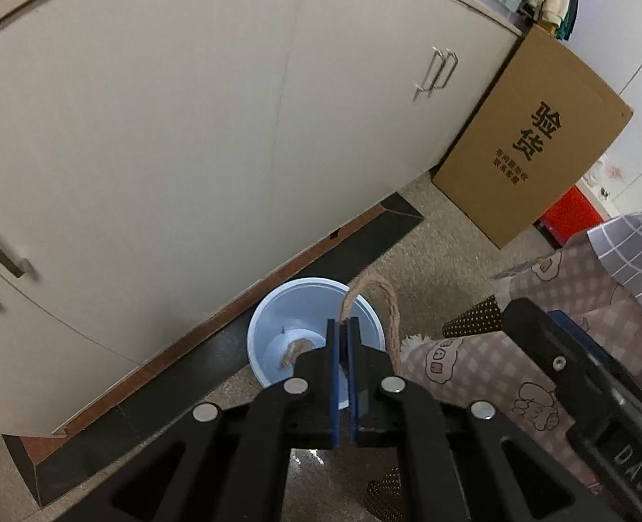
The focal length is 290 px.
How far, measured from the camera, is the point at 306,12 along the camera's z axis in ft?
0.693

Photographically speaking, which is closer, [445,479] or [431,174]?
[445,479]

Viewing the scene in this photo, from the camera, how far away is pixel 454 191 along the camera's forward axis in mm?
1120

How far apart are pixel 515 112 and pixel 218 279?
3.445 ft

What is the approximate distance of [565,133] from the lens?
632 millimetres

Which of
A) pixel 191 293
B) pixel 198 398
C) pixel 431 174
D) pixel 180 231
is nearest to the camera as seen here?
pixel 180 231

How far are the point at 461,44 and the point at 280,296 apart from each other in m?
0.652

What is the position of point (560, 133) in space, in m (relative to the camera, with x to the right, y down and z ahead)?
(0.791, -0.424, 0.645)

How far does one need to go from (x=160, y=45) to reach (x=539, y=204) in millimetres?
1180

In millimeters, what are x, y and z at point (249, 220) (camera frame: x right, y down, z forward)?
(-121, -68, 481)

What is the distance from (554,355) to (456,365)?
0.271m

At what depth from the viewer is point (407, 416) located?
0.063 metres

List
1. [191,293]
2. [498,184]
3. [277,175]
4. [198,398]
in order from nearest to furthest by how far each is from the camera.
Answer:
[277,175] < [191,293] < [198,398] < [498,184]

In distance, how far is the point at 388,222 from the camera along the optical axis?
100.9 cm

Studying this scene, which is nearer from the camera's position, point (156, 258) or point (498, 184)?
point (156, 258)

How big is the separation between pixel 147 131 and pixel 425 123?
68.3 centimetres

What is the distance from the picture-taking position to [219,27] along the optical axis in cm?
17.4

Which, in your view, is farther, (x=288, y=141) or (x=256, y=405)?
(x=288, y=141)

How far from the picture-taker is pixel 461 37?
1.355ft

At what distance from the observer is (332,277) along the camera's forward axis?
861 millimetres

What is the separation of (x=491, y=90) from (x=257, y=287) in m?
1.066

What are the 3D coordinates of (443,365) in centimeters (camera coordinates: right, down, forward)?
(15.7, 13.7, 33.4)

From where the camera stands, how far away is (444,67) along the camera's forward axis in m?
0.474
